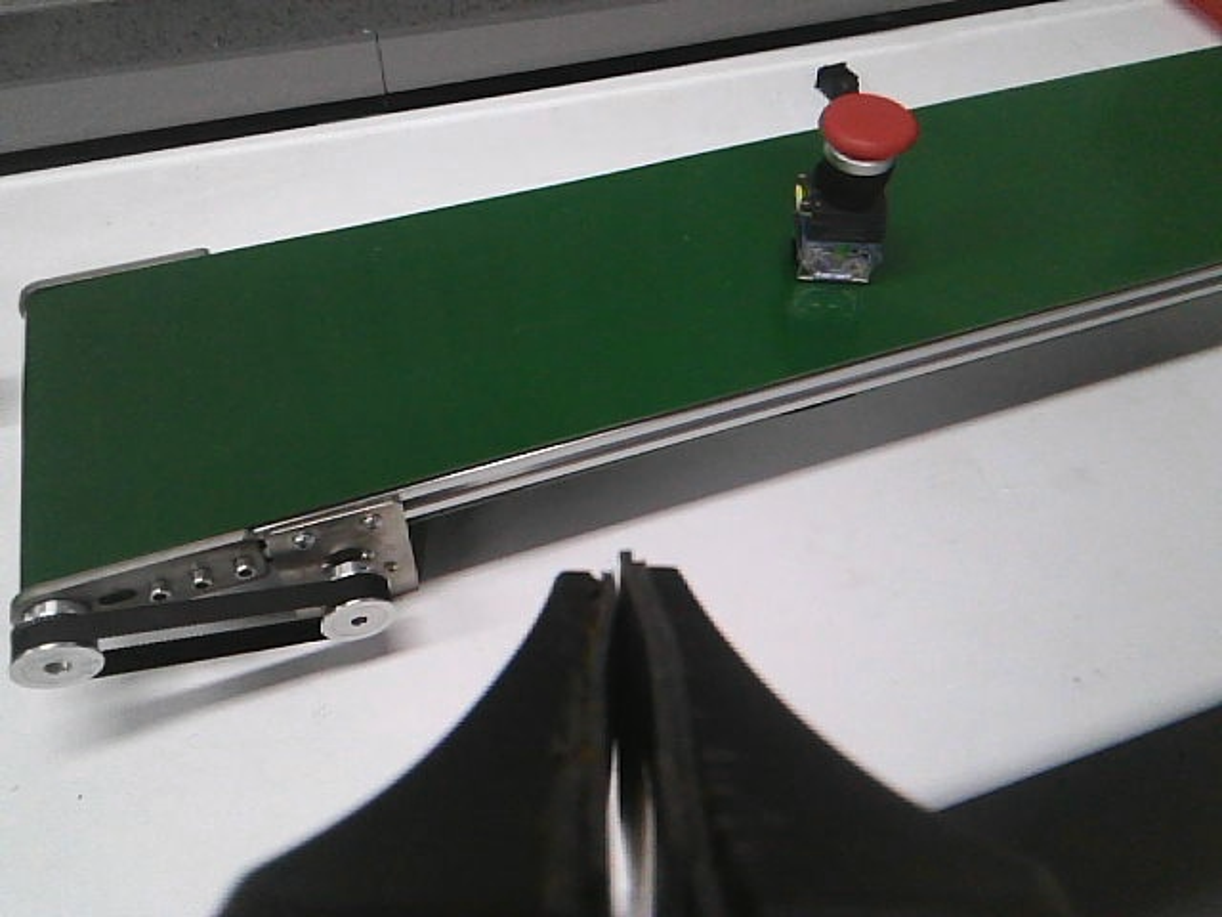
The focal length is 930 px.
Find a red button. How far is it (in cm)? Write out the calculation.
Location: (871, 128)
Edges: (821, 127), (917, 127)
Apparent span = 917 - 821 = 96 px
Physical span ≈ 3.6 cm
Depth = focal length * physical span / apparent span = 930 * 3.6 / 96 = 34.9 cm
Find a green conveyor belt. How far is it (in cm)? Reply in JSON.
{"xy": [235, 390], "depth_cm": 37.3}
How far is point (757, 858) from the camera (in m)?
0.061
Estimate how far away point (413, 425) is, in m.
0.364
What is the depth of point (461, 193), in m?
0.557
